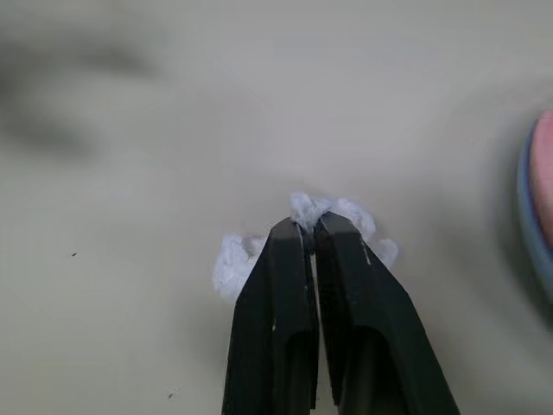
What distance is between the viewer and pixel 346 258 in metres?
0.069

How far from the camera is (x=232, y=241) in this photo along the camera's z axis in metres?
0.115

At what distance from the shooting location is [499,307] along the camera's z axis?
0.108 meters

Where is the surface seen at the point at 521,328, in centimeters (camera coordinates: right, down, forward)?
(7.7, 3.7, 10.4)

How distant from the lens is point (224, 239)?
117 mm

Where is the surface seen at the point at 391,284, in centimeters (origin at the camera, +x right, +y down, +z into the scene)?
(2.3, 1.5, 6.6)

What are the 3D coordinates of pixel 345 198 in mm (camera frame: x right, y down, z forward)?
(28, -3, 129)

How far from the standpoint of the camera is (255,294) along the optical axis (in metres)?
0.068

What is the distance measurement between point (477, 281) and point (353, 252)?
6.9 cm

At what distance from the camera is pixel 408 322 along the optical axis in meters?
0.061

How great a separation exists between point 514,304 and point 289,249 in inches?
3.38

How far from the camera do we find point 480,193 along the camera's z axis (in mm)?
135

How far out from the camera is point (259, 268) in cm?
7.3

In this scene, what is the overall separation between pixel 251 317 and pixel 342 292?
0.018 metres

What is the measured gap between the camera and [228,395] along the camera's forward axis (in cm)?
5.5

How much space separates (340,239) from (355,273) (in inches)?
0.42

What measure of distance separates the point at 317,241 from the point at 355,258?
18 mm
